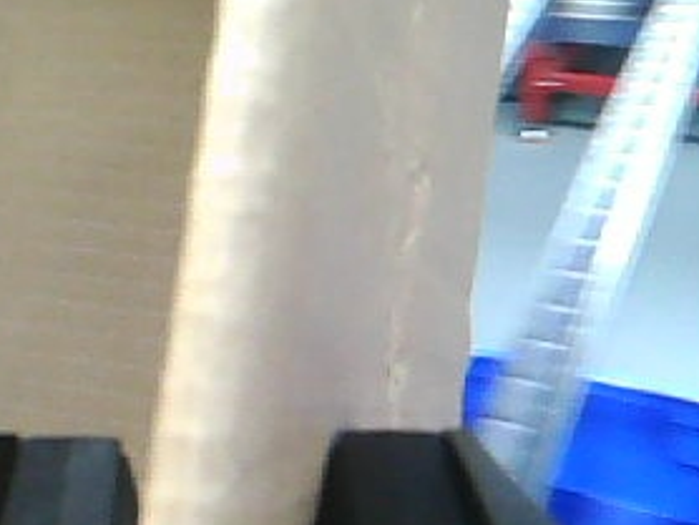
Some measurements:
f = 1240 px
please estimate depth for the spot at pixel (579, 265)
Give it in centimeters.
85.2 cm

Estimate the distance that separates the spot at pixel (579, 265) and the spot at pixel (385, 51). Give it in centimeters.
74.9 cm

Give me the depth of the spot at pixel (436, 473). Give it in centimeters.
10.3 cm

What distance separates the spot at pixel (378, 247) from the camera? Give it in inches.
4.9 in

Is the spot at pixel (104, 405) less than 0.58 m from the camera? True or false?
True

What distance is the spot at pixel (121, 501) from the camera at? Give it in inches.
3.9 in

